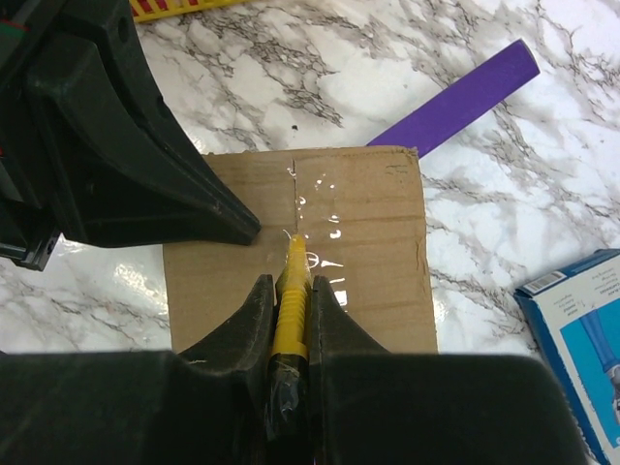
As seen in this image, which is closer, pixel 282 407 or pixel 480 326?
pixel 282 407

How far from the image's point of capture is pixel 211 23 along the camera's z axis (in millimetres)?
385

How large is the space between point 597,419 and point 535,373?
0.466m

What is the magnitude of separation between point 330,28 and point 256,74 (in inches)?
3.64

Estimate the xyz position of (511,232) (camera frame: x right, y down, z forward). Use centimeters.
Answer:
(21.3, -0.2, 40.4)

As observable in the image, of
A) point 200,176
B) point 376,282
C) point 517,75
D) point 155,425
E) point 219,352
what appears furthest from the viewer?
point 517,75

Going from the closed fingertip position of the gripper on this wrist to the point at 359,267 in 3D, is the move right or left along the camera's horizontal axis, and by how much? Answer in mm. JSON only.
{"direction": "right", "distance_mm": 32}

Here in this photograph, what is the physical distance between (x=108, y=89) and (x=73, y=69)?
0.016 metres

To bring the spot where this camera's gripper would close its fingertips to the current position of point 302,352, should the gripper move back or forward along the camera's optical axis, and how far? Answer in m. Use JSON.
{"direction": "back", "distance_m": 0.055}

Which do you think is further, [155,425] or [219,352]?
[219,352]

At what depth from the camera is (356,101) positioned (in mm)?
395

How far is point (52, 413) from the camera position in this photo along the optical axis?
0.104ft

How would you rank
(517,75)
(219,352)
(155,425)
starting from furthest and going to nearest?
1. (517,75)
2. (219,352)
3. (155,425)

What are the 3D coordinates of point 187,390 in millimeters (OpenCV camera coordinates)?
(-15, 18, 44)

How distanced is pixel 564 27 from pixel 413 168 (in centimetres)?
35.1

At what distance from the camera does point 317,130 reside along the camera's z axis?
391 mm

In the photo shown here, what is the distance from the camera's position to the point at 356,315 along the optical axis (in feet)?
0.688

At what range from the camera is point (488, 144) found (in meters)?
0.404

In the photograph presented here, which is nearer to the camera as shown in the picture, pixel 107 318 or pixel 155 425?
pixel 155 425

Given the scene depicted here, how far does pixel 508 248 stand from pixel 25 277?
0.490 meters

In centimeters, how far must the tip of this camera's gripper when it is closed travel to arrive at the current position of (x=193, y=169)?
6.8

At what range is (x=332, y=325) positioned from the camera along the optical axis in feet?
0.313

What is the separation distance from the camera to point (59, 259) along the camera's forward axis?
36.9cm

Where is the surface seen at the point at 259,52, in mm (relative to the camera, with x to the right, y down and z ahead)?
(-55, -186, 388)

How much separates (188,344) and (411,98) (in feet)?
1.083

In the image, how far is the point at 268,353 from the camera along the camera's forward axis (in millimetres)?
97

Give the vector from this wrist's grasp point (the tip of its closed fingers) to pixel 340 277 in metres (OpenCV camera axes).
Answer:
(0.021, 0.004, 0.060)
